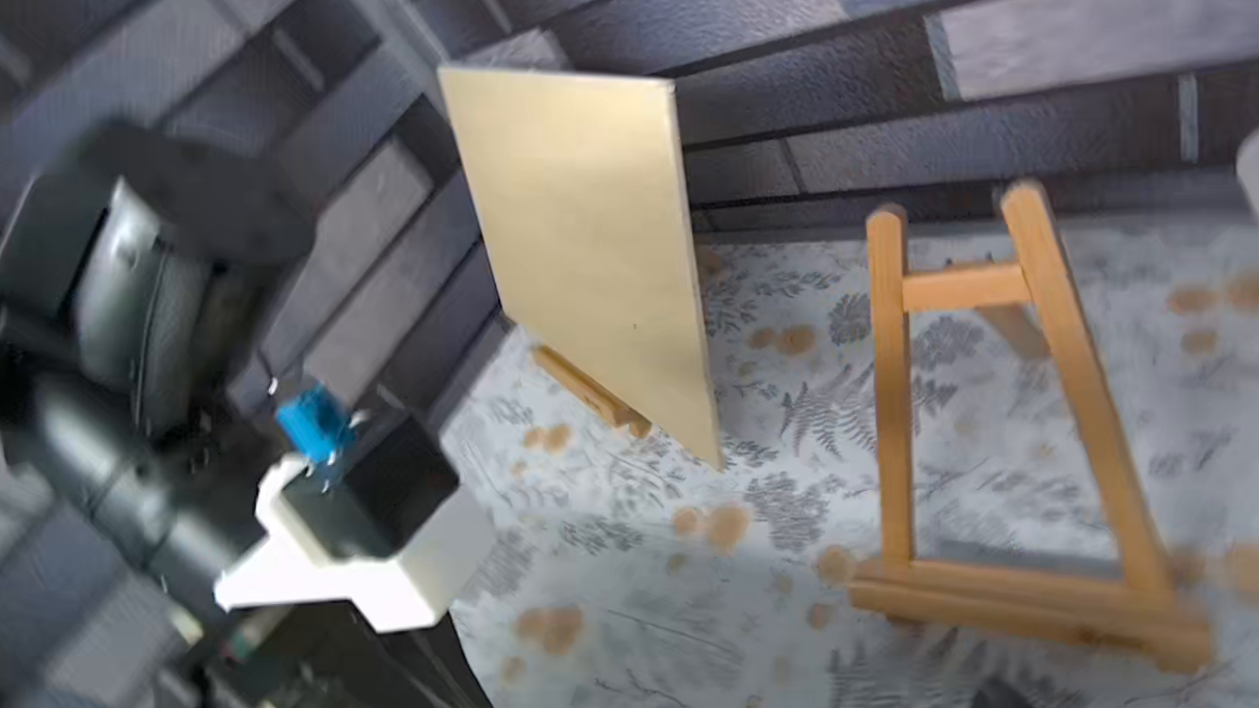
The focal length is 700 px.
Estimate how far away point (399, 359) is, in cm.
93.7
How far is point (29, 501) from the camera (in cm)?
66.4
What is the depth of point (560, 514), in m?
0.696
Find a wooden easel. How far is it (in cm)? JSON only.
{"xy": [1130, 611], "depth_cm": 38.2}
